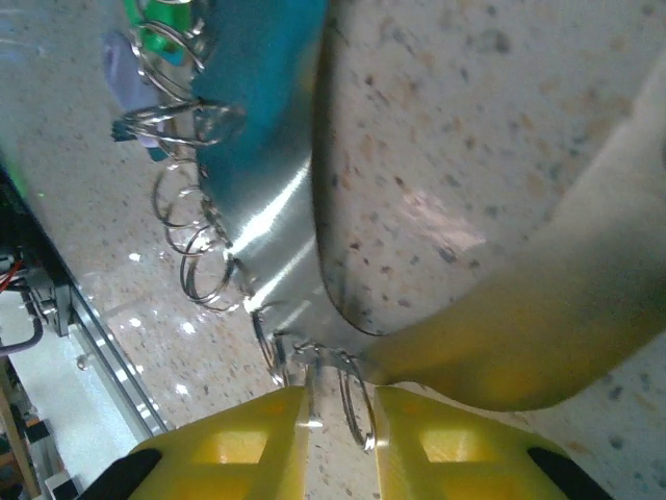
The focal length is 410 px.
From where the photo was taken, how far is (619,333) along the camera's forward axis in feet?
0.20

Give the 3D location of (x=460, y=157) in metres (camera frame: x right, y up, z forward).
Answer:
(0.022, 0.017, 0.072)

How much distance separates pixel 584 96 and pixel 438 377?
0.194 ft

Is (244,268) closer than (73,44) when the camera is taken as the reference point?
Yes

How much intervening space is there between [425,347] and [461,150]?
0.137ft

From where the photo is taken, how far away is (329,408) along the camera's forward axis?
0.388ft

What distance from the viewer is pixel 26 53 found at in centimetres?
21.7

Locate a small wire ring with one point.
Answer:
[356,408]

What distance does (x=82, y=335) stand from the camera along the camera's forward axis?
12.21 inches

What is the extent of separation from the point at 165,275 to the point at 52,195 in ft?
0.49

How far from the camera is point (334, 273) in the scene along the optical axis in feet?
0.33

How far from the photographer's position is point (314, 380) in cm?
11.8

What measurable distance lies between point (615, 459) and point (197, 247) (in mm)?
129

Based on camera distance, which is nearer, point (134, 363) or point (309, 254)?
point (309, 254)

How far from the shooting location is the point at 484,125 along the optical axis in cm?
6.8

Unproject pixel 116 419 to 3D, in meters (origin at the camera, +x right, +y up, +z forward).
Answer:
(-0.165, -0.124, 0.305)

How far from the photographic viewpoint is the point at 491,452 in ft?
0.21

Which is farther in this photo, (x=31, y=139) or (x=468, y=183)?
(x=31, y=139)
